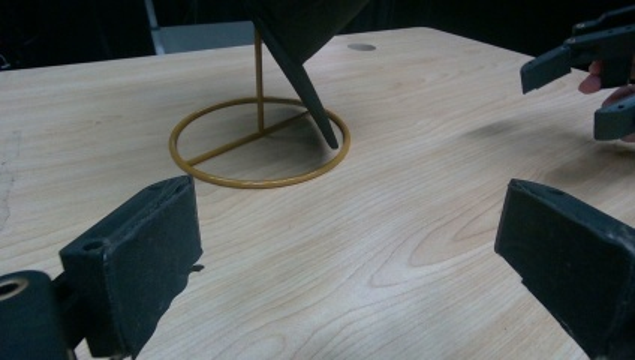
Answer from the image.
* **closest between the spot at pixel (488, 108) and the spot at pixel (339, 69):** spot at pixel (488, 108)
* **farther from viewpoint the spot at pixel (158, 309) vs the spot at pixel (205, 222):** spot at pixel (205, 222)
* **the spot at pixel (158, 309)–the spot at pixel (607, 332) distance (cm):** 9.1
* **the spot at pixel (505, 168) depth (from camera) (cm):** 27.4
